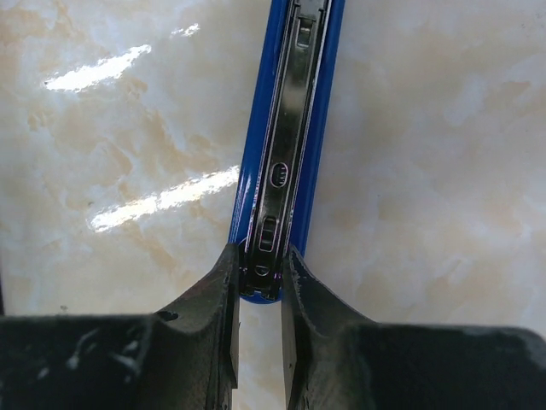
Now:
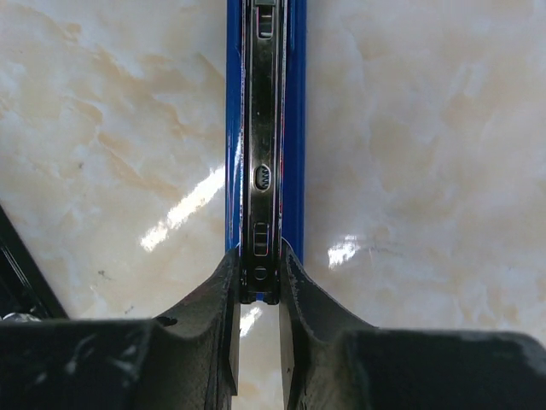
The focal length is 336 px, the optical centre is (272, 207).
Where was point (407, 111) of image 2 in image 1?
[398, 273]
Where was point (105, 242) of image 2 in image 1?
[81, 280]
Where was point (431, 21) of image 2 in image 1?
[442, 210]
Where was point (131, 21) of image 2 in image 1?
[195, 103]
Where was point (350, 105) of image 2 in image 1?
[353, 249]
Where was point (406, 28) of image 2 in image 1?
[421, 207]
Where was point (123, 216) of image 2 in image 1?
[110, 264]
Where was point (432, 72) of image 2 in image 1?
[430, 249]
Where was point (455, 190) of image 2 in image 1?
hidden
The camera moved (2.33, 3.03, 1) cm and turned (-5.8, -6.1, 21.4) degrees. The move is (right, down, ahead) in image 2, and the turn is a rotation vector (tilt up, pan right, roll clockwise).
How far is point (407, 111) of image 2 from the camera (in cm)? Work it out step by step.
Same point in image 1: (398, 273)
Lens distortion: small
With the camera's turn undone = (398, 273) rotated by (5.8, 6.1, -21.4) degrees = (449, 182)
Parallax in y = 182 - 111 = 71 px
Pixels from centre = 182 - 207 = -25 px
Depth = (focal length × move down - pixels from centre × move ahead) / parallax = (336 × 3.03 - (-25) × 1) / 71 = (1018.08 - (-25)) / 71 = 1043.08 / 71 = 14.7 cm
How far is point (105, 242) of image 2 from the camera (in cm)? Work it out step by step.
Same point in image 1: (81, 280)
Lens distortion: small
With the camera's turn undone = (81, 280) rotated by (5.8, 6.1, -21.4) degrees = (159, 297)
Parallax in y = 297 - 242 = 55 px
Pixels from centre = 297 - 207 = 90 px
Depth = (focal length × move down - pixels from centre × move ahead) / parallax = (336 × 3.03 - 90 × 1) / 55 = (1018.08 - 90) / 55 = 928.08 / 55 = 16.9 cm
